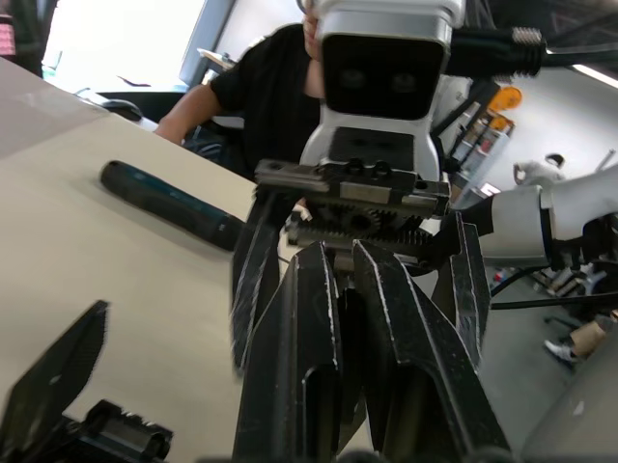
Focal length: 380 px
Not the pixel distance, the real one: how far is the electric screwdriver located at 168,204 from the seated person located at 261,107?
It's about 58.6 cm.
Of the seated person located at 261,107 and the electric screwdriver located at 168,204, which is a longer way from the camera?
That's the seated person.
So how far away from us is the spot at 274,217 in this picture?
The camera is 14.8 cm from the spot at 274,217.
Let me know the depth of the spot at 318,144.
15.4 cm or so.
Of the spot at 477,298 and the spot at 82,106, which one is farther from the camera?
The more distant is the spot at 82,106.
